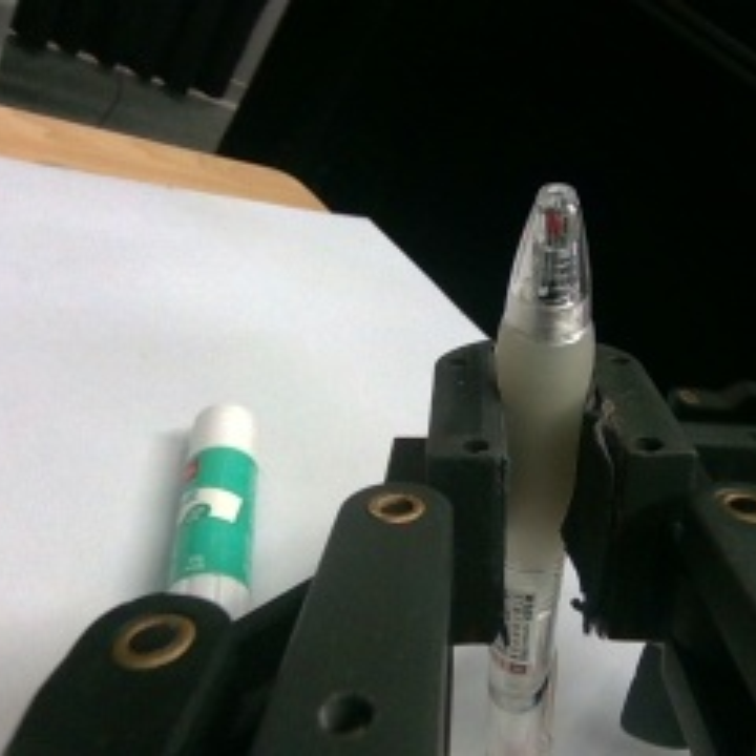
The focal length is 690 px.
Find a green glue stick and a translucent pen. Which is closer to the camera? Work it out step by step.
Green glue stick: at (212, 533), depth: about 21.5 cm
Translucent pen: at (546, 338), depth: about 8.6 cm
Comparison: 8.6 < 21.5
Answer: translucent pen
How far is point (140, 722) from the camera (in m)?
0.048
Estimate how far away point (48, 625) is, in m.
0.188
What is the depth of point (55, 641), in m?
0.186
